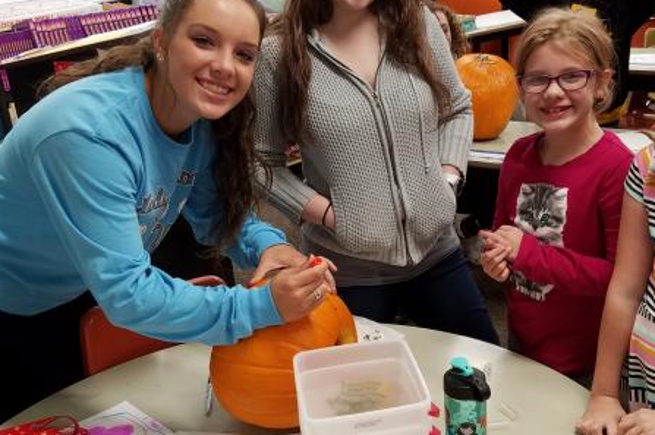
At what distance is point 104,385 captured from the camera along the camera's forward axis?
1482mm

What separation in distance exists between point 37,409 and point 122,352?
0.22m

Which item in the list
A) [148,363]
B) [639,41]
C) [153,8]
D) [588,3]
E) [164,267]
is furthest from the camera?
[639,41]

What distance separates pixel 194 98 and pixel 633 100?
9.94ft

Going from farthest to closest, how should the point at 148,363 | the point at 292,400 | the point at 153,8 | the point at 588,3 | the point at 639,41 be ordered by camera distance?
1. the point at 639,41
2. the point at 153,8
3. the point at 588,3
4. the point at 148,363
5. the point at 292,400

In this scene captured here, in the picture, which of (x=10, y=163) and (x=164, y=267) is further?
(x=164, y=267)

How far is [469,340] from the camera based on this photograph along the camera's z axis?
1498 millimetres

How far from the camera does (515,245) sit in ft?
4.73

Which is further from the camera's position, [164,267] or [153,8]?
[153,8]

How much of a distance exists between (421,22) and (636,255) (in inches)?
29.3

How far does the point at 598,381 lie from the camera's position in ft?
4.30

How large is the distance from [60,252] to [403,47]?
0.83m

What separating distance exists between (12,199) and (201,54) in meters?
0.42

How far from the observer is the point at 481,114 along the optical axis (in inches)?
114

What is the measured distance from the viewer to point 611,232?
4.78 feet

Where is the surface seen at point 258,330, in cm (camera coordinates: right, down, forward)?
(-11, 18, 127)

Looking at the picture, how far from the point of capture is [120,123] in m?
1.30

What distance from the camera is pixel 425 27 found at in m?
1.81

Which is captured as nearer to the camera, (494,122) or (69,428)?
(69,428)

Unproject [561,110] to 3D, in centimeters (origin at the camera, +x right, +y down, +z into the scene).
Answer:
(45, -21, 151)

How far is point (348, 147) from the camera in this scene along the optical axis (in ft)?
5.58

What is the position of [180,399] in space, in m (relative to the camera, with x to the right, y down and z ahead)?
(-0.26, 0.32, 1.42)

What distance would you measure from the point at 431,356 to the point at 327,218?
17.1 inches
